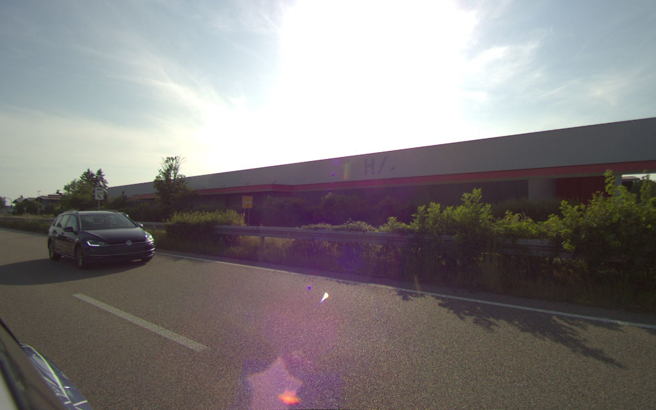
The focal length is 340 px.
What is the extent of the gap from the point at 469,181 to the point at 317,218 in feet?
55.2

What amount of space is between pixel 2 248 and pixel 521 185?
1517 inches

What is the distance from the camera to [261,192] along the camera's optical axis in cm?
5220

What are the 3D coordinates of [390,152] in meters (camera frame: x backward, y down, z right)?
(-42.76, -6.27, 8.49)

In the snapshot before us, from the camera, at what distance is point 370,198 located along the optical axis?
44756 mm

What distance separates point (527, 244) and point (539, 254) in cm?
25

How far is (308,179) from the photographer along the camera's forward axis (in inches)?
2028

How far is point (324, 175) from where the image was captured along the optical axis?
49.6m

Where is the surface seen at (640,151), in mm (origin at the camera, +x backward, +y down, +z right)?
(-28085, -4156, 26169)

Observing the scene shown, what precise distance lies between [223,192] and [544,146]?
4620 centimetres

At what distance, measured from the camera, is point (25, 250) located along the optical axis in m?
13.5

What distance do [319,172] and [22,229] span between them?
33588 millimetres

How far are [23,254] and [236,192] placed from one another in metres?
44.2

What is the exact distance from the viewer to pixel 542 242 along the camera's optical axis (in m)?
6.09

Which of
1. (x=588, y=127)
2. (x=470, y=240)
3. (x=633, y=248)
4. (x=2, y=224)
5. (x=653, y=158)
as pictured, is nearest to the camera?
(x=633, y=248)

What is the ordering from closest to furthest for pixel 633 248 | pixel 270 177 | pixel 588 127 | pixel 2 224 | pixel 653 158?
1. pixel 633 248
2. pixel 653 158
3. pixel 588 127
4. pixel 2 224
5. pixel 270 177

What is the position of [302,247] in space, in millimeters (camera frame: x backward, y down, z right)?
(-10022, 1247, -602)

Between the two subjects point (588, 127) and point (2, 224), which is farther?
point (2, 224)

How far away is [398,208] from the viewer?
31.9 metres

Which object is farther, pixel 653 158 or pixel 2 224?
pixel 2 224

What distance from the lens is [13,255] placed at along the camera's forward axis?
11.8 m

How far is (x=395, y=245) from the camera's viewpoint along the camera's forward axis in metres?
7.86
